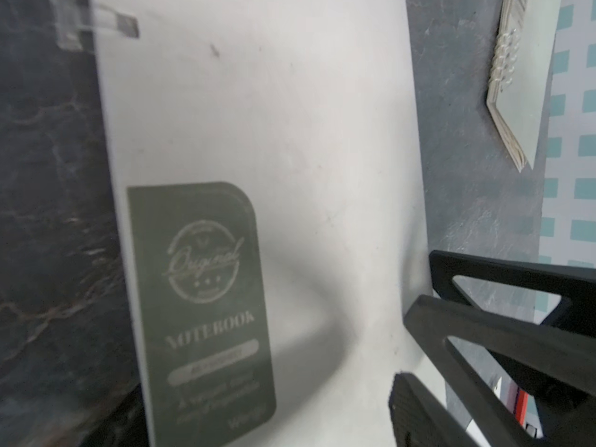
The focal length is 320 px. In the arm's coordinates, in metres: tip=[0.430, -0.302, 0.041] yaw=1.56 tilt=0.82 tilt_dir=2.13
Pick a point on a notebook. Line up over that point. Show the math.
Notebook: at (520, 66)
Spot straight below the gripper: (225, 364)
Gap right in the image: about 0.312 m
Gap up in the image: about 0.167 m
Image right, in the arm's axes = (cos(yaw), sin(yaw)) = (cos(1.56), sin(1.56)) = (0.011, 1.000)
Image up, in the arm's axes = (-sin(yaw), cos(yaw)) = (-1.000, 0.011)
Move = gap right * image right + gap up * image up = 0.312 * (0.011, 1.000) + 0.167 * (-1.000, 0.011) = (-0.164, 0.314) m
Goal = tip + move = (0.430, -0.302) + (-0.164, 0.314) = (0.266, 0.012) m
Distance to move = sqrt((-0.164)^2 + 0.314^2) = 0.354 m
Lined up before moving (within 0.02 m)? 0.354 >= 0.02, so no
